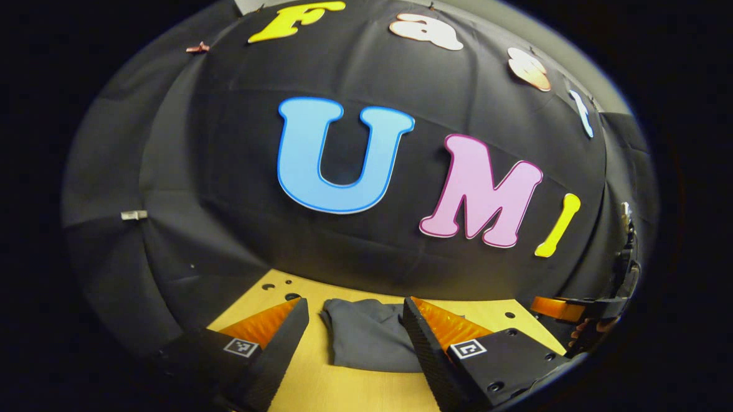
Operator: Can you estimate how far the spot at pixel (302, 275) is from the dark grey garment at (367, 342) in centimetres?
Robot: About 36.8cm.
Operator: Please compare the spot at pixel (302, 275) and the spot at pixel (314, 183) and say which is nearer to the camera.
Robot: The spot at pixel (314, 183).
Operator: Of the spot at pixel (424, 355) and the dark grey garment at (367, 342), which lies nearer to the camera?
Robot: The spot at pixel (424, 355).
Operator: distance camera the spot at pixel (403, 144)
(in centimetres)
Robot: About 46.7cm.
